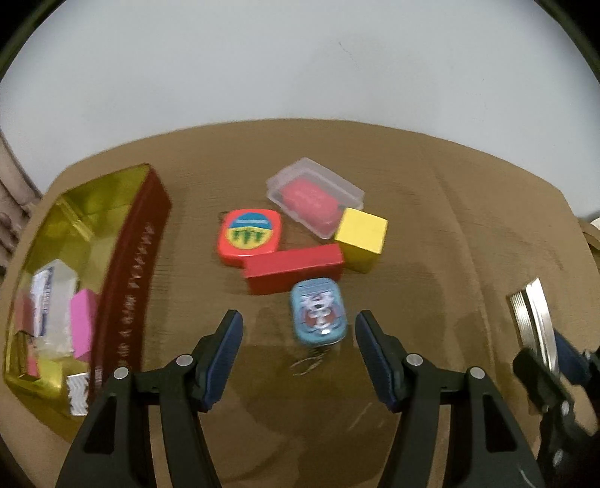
Input: How far away does the tabletop at [431, 225] sit from the point where this was shot? No need to be exact.
Output: 217mm.
Input: Next: depth of the spot at pixel [205, 169] minus depth of the blue tin at [318, 317]. No need to be exact.
Output: 124mm.
Input: Please tell me the depth of the spot at pixel [475, 176] as seen from the camera. No need to be exact.
Output: 271mm.
Input: How much distance separates the camera from the spot at pixel [161, 380]? No need to be exact.
Output: 60mm.
Input: Tell which is farther away: the spot at pixel [126, 394] or the spot at pixel [298, 354].
Output: The spot at pixel [298, 354].
Input: Which has more distance from the camera: the spot at pixel [397, 166] or the spot at pixel [488, 307]?
Output: The spot at pixel [397, 166].
